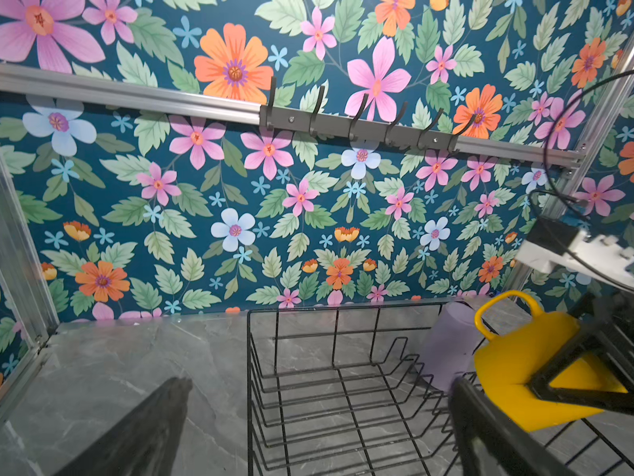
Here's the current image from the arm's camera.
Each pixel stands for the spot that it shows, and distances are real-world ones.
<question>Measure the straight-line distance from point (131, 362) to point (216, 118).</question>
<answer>I'd say 16.3 inches.</answer>
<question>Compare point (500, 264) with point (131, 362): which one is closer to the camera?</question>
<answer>Going with point (131, 362).</answer>
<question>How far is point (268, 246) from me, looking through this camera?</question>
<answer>Somewhere near 23.0 inches.</answer>
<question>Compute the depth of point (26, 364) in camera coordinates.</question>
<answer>Its depth is about 17.9 inches.</answer>
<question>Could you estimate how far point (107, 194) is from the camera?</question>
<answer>18.1 inches from the camera.</answer>
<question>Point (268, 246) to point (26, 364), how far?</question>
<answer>Close to 17.9 inches.</answer>
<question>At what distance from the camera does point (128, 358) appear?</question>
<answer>Roughly 18.3 inches.</answer>
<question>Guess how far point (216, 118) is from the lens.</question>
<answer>Roughly 16.8 inches from the viewpoint.</answer>
